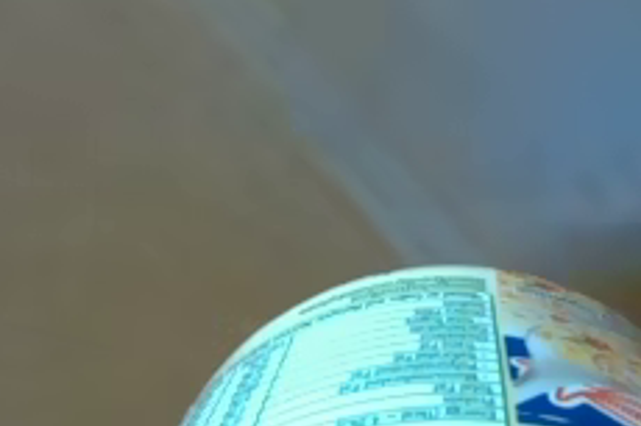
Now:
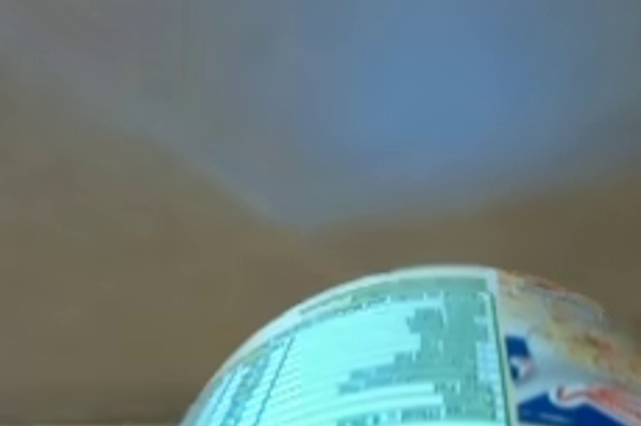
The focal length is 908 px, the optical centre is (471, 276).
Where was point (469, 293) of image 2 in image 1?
moved
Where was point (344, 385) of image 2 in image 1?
moved
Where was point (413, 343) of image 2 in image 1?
moved
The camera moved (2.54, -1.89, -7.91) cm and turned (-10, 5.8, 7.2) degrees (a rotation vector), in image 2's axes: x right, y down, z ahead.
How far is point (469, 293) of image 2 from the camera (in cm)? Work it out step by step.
Match in image 1: it moved, so can't triangulate
Depth ≈ 9.4 cm
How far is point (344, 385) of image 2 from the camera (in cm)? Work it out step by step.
Match in image 1: it moved, so can't triangulate
Depth ≈ 8.2 cm
